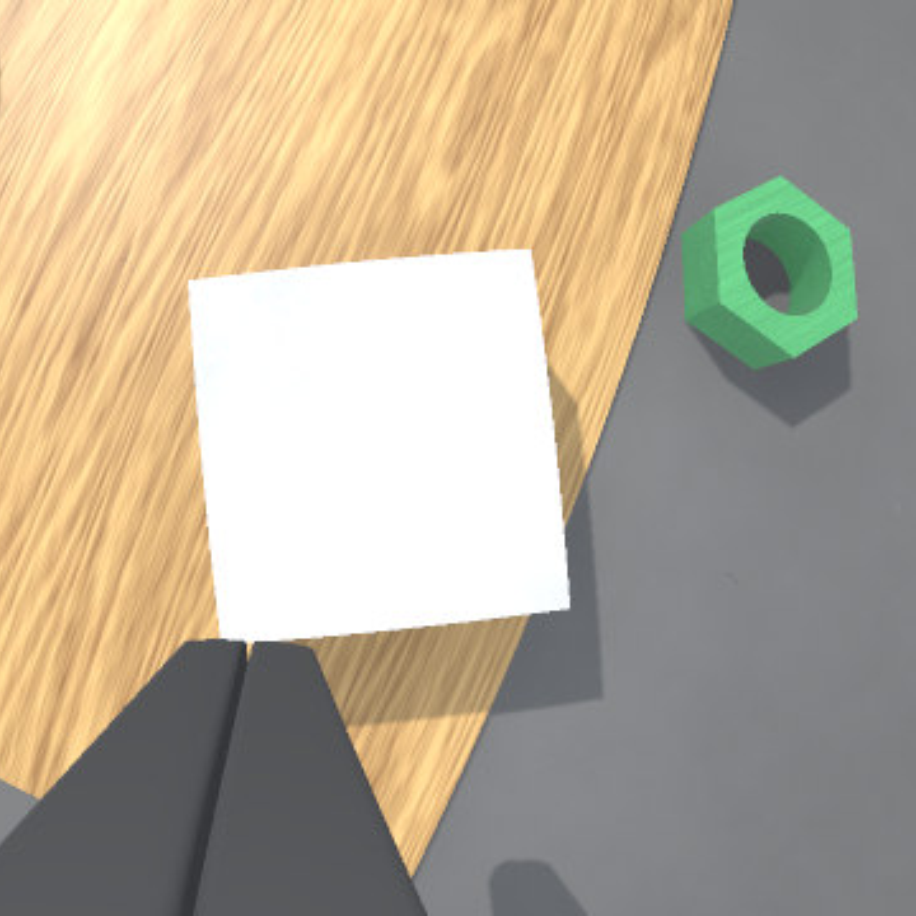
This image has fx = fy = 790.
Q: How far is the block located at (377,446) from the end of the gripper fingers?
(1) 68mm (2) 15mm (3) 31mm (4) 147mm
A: 1
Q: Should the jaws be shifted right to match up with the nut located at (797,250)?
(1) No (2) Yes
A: 2
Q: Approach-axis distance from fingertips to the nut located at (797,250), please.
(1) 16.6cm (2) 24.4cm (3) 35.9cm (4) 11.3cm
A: 4
